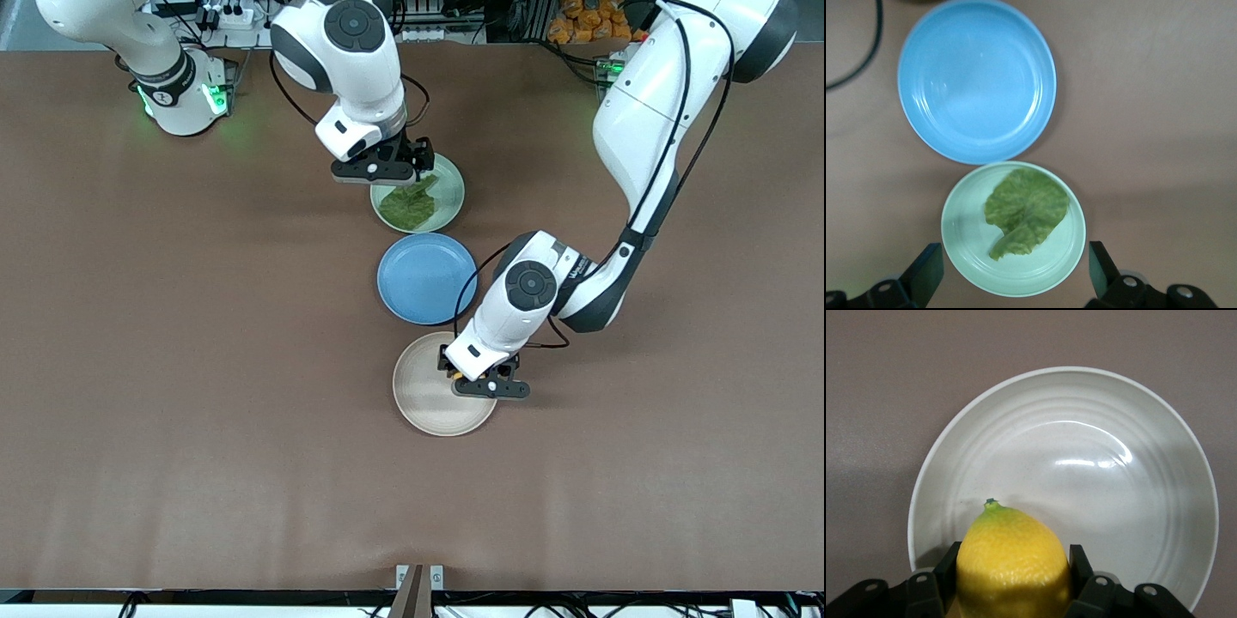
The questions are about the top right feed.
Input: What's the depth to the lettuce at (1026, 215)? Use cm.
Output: 34.6 cm
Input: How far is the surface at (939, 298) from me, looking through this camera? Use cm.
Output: 39.8 cm
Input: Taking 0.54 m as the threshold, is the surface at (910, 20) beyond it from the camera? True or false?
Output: false
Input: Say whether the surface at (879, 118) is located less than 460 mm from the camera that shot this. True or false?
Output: true
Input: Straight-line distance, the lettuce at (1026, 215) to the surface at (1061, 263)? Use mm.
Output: 87 mm
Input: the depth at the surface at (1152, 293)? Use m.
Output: 0.103 m
